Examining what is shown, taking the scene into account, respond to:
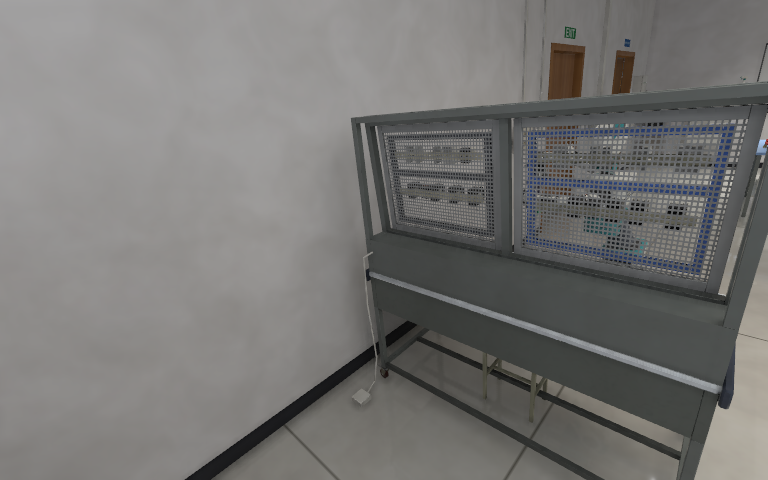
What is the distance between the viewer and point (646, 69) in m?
7.015

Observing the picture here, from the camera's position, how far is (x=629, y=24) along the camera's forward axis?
18.627 feet

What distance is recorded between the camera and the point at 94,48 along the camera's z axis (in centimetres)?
121.3

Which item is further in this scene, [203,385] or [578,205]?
[203,385]

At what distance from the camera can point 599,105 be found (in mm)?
1056

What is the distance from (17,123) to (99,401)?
105.2 cm

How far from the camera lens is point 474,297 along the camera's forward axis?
63.49 inches

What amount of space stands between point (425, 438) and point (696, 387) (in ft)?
4.123

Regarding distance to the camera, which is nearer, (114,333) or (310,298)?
(114,333)

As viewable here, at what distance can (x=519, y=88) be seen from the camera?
3.433 m

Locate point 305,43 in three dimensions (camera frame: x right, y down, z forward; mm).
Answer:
(-391, -978, 1762)

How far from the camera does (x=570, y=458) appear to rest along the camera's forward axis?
1.729 meters

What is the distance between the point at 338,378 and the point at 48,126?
6.315ft

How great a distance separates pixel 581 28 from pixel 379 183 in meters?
4.024

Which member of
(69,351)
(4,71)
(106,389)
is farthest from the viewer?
(106,389)

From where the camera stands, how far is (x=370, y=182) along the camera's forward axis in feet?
7.371

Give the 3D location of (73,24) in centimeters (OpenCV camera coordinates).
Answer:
(-102.3, -71.0, 116.6)

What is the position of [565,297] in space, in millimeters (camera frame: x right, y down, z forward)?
(676, 214, 1319)

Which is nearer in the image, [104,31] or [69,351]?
[104,31]

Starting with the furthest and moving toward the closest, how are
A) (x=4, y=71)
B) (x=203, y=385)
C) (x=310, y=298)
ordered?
(x=310, y=298) → (x=203, y=385) → (x=4, y=71)

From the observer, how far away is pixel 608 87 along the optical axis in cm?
547.9

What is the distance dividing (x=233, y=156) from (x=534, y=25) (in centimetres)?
327.5

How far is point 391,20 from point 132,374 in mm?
2274
